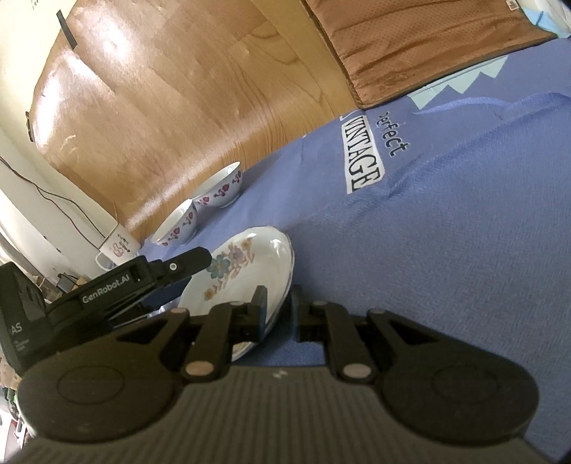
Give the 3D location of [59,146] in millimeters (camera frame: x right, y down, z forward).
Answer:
(-596, -226, 517)

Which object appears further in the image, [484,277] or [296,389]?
[484,277]

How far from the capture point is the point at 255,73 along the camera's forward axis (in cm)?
39.3

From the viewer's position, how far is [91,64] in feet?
1.235

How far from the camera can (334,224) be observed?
187 millimetres

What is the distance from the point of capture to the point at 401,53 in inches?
11.92

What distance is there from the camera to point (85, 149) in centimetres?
53.0

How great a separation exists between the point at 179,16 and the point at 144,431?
51.0cm

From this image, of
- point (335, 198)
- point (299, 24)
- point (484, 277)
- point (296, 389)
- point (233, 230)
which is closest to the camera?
point (296, 389)

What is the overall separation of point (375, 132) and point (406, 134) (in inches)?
1.69

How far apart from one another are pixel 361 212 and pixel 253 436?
0.528ft

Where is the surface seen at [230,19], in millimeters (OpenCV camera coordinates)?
(-76, -338, 325)

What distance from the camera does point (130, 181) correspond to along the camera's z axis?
0.596 metres

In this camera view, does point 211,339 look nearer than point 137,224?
Yes

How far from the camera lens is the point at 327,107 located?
0.393m

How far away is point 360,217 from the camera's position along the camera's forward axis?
174mm

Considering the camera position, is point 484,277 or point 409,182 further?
point 409,182

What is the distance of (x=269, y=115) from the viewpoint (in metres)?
0.441

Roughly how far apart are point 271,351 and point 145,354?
9.3 cm

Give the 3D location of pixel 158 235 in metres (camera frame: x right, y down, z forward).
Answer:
(-0.193, 0.009, 0.401)

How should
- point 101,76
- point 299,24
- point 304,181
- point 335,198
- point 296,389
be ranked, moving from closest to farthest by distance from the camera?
point 296,389, point 335,198, point 304,181, point 299,24, point 101,76

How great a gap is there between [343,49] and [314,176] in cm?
23.9

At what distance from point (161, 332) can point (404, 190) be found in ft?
0.528
